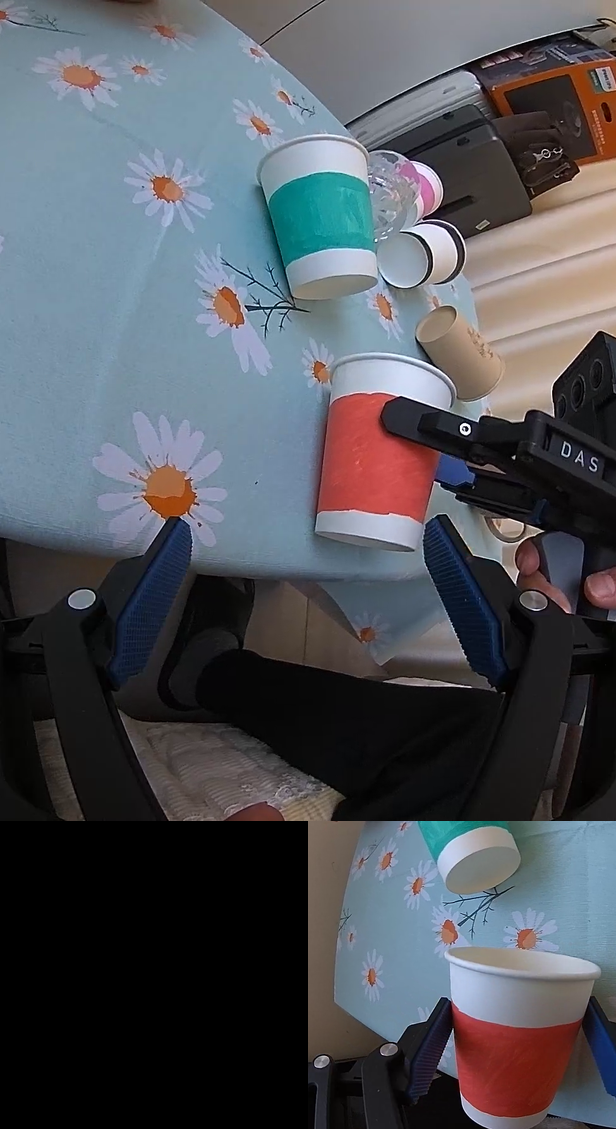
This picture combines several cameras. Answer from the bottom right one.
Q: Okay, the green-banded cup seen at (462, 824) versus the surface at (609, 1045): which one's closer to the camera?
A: surface at (609, 1045)
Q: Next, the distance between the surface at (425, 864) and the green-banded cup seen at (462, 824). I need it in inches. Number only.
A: 4.8
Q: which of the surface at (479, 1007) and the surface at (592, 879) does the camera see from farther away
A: surface at (592, 879)
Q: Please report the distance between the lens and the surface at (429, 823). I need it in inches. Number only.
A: 5.6
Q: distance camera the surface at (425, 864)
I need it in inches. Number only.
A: 9.5
